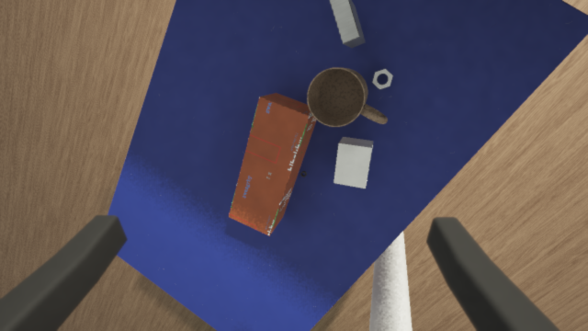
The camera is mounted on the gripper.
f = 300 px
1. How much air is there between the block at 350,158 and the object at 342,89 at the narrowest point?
31 mm
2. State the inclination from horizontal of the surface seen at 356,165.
0°
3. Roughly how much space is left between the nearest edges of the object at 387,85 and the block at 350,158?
82 mm
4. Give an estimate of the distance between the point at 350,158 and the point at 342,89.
109 mm
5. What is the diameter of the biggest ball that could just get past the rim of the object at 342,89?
76 mm
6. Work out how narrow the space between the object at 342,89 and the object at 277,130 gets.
5 mm
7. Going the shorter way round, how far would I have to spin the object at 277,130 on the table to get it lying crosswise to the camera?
72°
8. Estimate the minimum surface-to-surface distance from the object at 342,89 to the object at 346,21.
28 mm
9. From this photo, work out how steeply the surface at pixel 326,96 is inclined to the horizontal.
0°
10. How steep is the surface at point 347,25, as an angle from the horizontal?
0°
